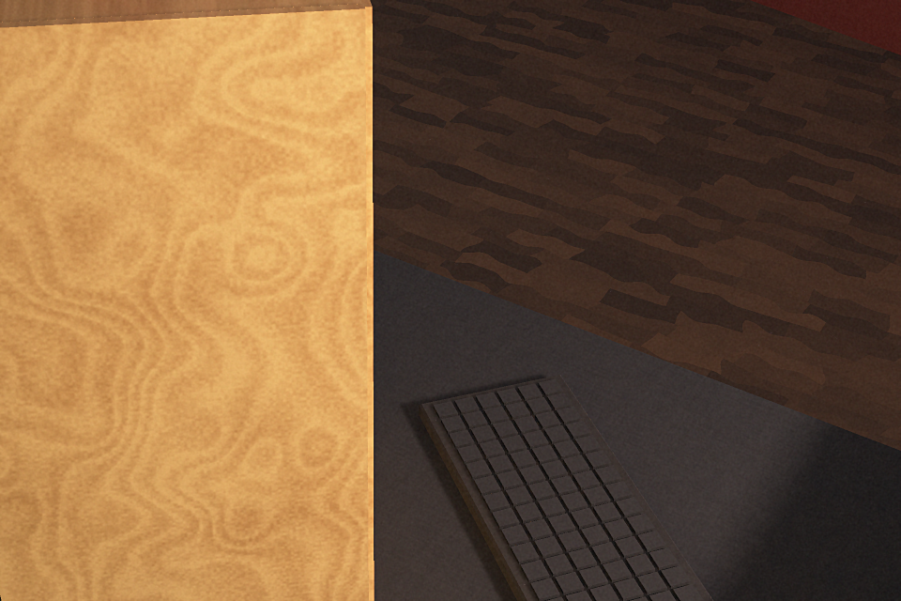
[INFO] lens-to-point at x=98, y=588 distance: 79 cm
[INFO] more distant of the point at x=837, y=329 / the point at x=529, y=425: the point at x=837, y=329
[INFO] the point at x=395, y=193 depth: 328 cm
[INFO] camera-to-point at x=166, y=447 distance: 74 cm
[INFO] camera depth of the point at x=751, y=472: 113 cm
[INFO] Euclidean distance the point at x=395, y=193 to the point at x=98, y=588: 252 cm
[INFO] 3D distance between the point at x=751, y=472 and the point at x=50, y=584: 59 cm
